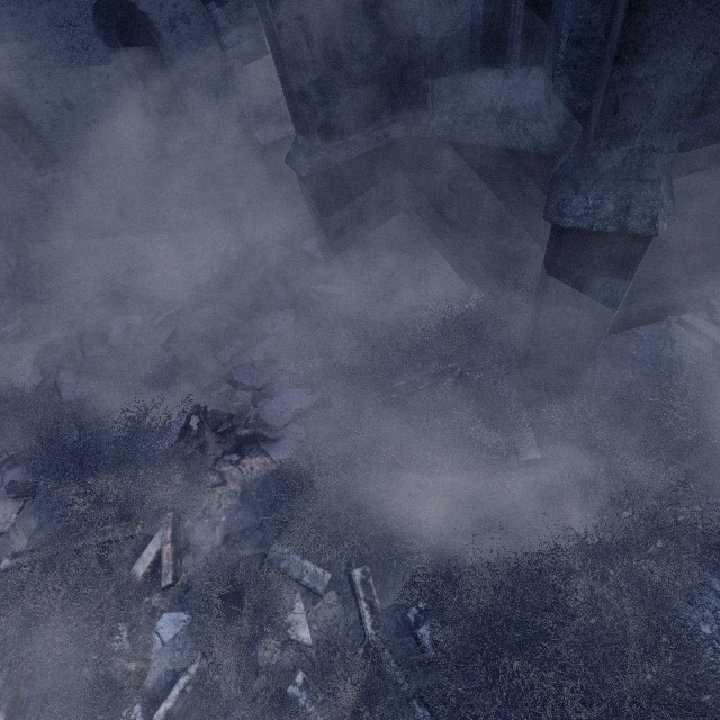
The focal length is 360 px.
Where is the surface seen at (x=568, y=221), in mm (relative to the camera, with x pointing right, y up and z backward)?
(1560, 1039, -2691)

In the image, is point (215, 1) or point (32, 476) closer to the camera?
point (215, 1)

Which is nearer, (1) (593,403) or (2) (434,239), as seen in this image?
(1) (593,403)

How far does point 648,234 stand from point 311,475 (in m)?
3.65

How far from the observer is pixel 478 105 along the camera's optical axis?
3848 mm

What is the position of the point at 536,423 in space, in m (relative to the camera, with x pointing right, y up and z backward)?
(1.98, -0.71, -4.04)

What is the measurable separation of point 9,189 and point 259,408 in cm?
746

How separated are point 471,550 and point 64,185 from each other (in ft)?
31.6

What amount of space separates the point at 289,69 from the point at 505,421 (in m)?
4.37

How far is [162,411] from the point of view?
4.95 metres

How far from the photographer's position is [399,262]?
224 inches

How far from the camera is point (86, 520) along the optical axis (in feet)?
14.3

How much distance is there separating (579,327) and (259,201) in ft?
22.3

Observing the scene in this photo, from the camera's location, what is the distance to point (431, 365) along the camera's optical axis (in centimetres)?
484

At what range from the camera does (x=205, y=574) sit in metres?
3.76

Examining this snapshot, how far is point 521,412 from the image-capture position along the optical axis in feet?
13.2

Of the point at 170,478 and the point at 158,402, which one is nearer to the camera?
the point at 170,478

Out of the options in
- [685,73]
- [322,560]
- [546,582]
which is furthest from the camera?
[322,560]

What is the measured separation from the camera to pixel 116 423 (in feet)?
16.1

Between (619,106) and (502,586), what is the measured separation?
11.9ft

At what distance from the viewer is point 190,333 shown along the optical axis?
5.36 meters

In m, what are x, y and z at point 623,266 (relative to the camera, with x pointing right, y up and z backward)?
(2.08, 0.74, -2.84)

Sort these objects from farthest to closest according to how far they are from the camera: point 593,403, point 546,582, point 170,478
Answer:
point 170,478
point 593,403
point 546,582
